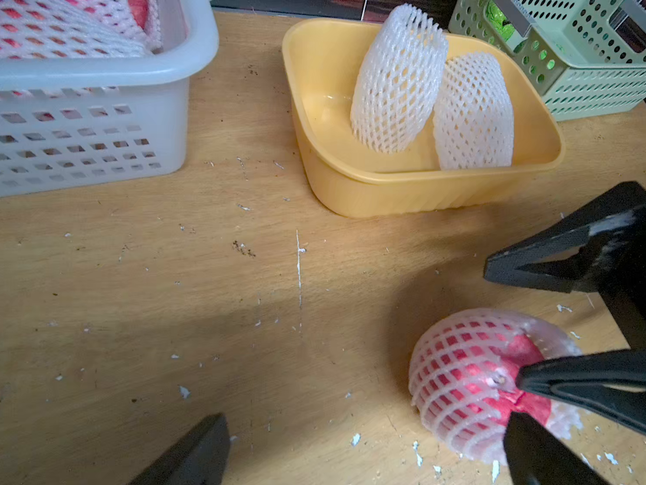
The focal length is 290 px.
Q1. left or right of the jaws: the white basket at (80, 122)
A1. left

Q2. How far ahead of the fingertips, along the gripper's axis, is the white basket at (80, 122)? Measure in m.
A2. 0.099 m

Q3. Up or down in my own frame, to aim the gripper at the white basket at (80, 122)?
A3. up

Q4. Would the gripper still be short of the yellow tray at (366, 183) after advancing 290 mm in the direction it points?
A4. no

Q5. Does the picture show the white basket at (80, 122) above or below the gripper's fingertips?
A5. above

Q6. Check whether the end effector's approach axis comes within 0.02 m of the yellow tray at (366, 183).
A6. no

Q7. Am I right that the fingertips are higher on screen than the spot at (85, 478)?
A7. yes

